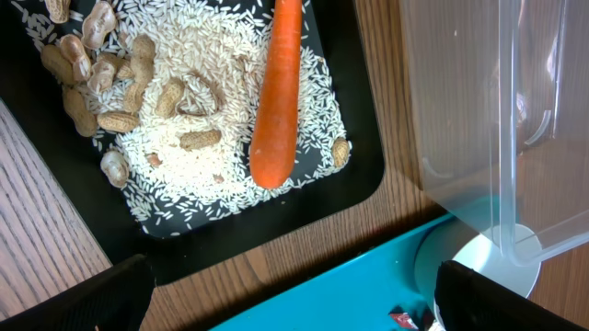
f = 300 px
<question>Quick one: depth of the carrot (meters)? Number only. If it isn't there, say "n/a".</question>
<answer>0.189</answer>
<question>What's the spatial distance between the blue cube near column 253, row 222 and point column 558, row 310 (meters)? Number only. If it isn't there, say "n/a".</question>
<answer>n/a</answer>
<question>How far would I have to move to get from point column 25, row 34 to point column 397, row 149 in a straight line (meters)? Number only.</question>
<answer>0.261</answer>
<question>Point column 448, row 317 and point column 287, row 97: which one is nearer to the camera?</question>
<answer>point column 448, row 317</answer>
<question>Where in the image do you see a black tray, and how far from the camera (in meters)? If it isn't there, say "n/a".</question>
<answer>column 358, row 170, 0.232 m</answer>
